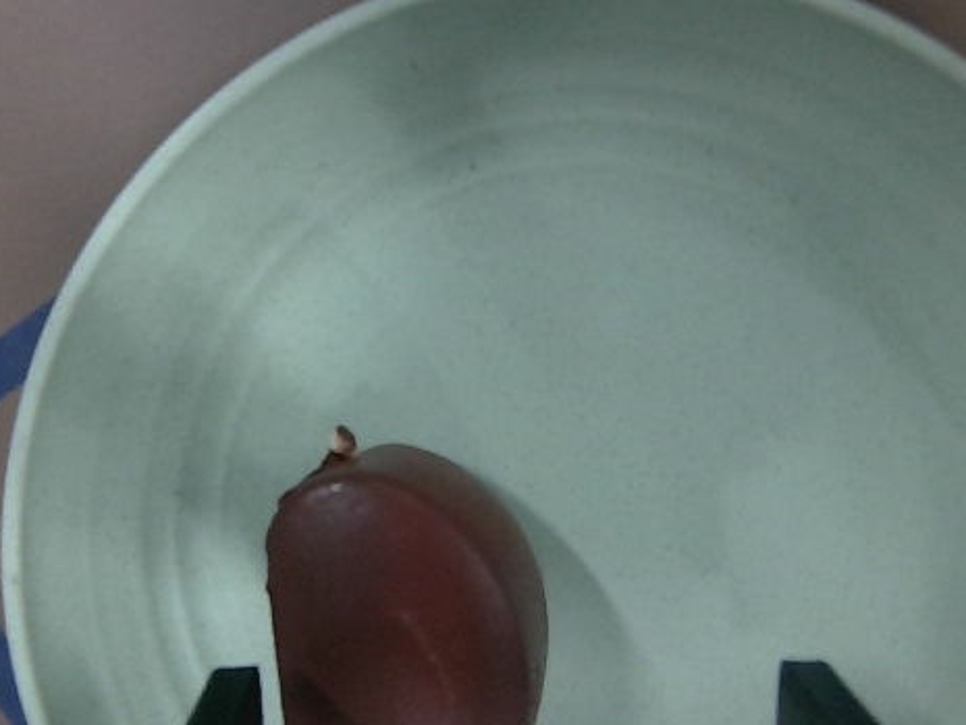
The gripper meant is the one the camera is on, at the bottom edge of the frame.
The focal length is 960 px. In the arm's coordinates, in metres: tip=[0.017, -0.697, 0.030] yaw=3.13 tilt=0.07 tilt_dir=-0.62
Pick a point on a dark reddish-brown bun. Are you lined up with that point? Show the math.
Dark reddish-brown bun: pixel (406, 651)
Going straight down, the gripper lands at: (514, 697)
Error right in the picture ≈ -0.016 m
Error up in the picture ≈ 0.014 m
Picture right, in the arm's axes = (cos(yaw), sin(yaw)) = (cos(3.13), sin(3.13)) = (-1.000, 0.012)
Picture up, in the arm's axes = (-sin(yaw), cos(yaw)) = (-0.012, -1.000)
Move = error right · picture right + error up · picture up = -0.016 · (-1.000, 0.012) + 0.014 · (-0.012, -1.000) = (0.016, -0.014) m
Goal = tip + move = (0.017, -0.697) + (0.016, -0.014) = (0.033, -0.711) m
Distance to move = √(0.016² + (-0.014)²) = 0.021 m
Lined up (within 0.02 m)? 0.021 ≥ 0.02, so no
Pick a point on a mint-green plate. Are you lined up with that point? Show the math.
Mint-green plate: pixel (703, 266)
Going straight down, the gripper lands at: (514, 697)
Error right in the picture ≈ 0.035 m
Error up in the picture ≈ 0.071 m
Picture right, in the arm's axes = (cos(yaw), sin(yaw)) = (cos(3.13), sin(3.13)) = (-1.000, 0.012)
Picture up, in the arm's axes = (-sin(yaw), cos(yaw)) = (-0.012, -1.000)
Move = error right · picture right + error up · picture up = 0.035 · (-1.000, 0.012) + 0.071 · (-0.012, -1.000) = (-0.036, -0.071) m
Goal = tip + move = (0.017, -0.697) + (-0.036, -0.071) = (-0.019, -0.768) m
Distance to move = √((-0.036)² + (-0.071)²) = 0.080 m
Lined up (within 0.02 m)? 0.080 ≥ 0.02, so no
